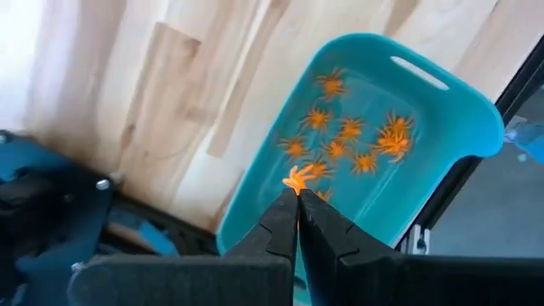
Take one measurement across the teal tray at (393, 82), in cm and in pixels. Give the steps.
Physical size: about 14.8 cm
Opposite edges: (274, 125), (417, 213)
Size in pixels = sqrt((417 - 274)^2 + (213 - 125)^2) = 168 px
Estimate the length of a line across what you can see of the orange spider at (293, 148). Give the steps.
Physical size: about 2.0 cm
Opposite edges: (290, 138), (297, 157)
Size in pixels = sqrt((297 - 290)^2 + (157 - 138)^2) = 20 px
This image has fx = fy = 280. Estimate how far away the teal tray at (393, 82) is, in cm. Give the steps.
Distance from the camera = focal length * physical size / size in pixels = 280 * 14.8 / 168 = 24.7 cm
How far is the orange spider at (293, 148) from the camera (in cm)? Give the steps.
Distance from the camera = focal length * physical size / size in pixels = 280 * 2.0 / 20 = 28.0 cm
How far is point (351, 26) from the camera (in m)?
0.24
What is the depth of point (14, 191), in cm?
23.6
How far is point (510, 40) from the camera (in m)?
0.24
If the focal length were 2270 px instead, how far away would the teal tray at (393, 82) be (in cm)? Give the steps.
Distance from the camera = focal length * physical size / size in pixels = 2270 * 14.8 / 168 = 200.0 cm
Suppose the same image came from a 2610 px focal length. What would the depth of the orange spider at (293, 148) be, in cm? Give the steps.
Distance from the camera = focal length * physical size / size in pixels = 2610 * 2.0 / 20 = 261.0 cm
